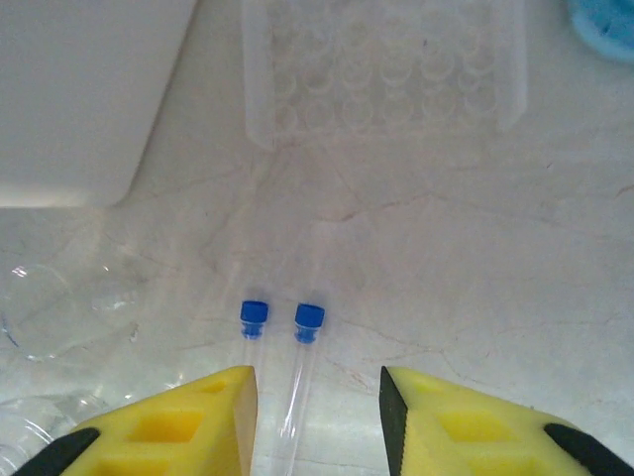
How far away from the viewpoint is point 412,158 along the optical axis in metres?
0.214

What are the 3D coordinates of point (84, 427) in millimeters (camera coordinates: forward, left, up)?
(64, 38, -32)

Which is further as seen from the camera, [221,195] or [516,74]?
[221,195]

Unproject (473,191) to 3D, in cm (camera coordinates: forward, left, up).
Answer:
(20.7, -8.6, 2.5)

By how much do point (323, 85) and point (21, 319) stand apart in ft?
0.858

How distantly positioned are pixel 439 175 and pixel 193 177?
0.147 meters

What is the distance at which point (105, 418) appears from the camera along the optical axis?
6.7cm

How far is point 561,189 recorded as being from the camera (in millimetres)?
197

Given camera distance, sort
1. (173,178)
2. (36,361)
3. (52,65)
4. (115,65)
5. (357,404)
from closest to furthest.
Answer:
(52,65)
(115,65)
(357,404)
(173,178)
(36,361)

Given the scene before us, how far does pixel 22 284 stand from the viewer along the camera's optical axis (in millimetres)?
272

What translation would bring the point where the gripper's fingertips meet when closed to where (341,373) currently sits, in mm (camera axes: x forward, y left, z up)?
(129, -15, -41)

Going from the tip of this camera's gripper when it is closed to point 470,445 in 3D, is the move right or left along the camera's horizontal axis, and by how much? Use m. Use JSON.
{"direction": "right", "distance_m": 0.023}

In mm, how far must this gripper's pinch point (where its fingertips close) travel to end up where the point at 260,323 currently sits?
134

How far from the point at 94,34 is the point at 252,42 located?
90 mm

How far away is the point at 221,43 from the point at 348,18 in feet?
0.259

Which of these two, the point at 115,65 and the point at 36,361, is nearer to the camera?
the point at 115,65

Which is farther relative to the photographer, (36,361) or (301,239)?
(36,361)

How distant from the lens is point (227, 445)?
0.067m

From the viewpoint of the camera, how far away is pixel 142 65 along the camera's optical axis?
0.212 metres

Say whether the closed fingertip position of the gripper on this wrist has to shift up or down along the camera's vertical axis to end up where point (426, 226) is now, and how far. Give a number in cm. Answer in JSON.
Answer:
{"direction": "up", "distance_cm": 4.2}

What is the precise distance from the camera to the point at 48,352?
26.7 centimetres

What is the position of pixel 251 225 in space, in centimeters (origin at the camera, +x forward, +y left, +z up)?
(23.4, 3.7, 0.8)

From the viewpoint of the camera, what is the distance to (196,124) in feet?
0.797

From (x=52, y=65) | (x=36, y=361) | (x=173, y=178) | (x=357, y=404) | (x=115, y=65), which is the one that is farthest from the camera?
(x=36, y=361)

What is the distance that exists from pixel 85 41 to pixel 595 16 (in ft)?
0.790

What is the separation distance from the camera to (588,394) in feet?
0.636

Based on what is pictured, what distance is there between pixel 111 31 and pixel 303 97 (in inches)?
4.00
